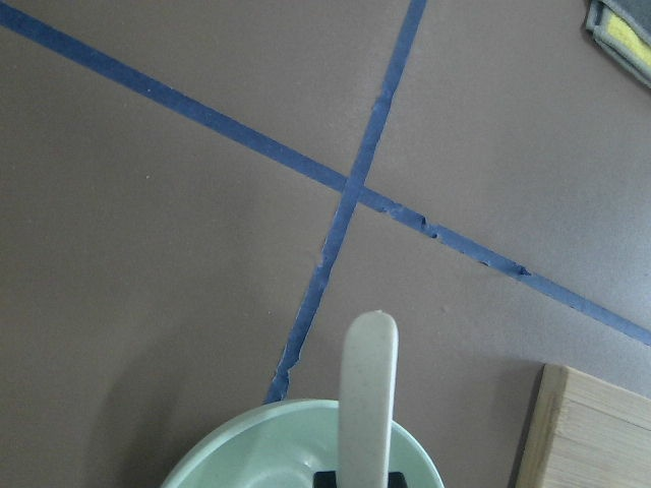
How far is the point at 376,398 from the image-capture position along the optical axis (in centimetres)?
13.5

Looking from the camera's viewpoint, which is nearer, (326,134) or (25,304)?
(25,304)

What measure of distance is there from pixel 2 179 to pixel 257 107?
4.71 inches

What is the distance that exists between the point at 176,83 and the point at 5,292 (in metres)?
0.121

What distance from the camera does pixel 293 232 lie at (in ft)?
0.813

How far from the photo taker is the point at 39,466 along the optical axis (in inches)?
7.88

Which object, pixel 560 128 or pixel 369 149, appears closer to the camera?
pixel 369 149

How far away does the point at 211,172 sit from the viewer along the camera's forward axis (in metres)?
0.234

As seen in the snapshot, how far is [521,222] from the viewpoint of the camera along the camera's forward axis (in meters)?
0.306

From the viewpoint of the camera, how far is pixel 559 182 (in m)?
0.320

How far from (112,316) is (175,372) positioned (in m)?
0.039

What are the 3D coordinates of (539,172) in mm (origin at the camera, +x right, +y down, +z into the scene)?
(142, -49, 314)

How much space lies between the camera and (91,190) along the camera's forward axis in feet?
0.700

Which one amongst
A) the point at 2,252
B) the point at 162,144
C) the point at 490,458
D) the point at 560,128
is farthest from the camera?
the point at 560,128

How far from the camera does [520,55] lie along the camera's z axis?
313mm

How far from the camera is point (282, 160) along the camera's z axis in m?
0.247

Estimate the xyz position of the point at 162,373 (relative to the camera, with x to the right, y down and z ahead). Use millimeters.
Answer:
(-76, 59, 220)

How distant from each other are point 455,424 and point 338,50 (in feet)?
0.739

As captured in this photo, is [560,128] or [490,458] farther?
[560,128]

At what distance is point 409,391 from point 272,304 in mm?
95

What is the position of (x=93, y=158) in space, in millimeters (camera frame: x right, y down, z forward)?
(-106, -40, 215)

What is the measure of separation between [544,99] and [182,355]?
0.280 metres

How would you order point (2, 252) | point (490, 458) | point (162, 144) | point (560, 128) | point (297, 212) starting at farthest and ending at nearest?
point (560, 128) → point (490, 458) → point (297, 212) → point (162, 144) → point (2, 252)
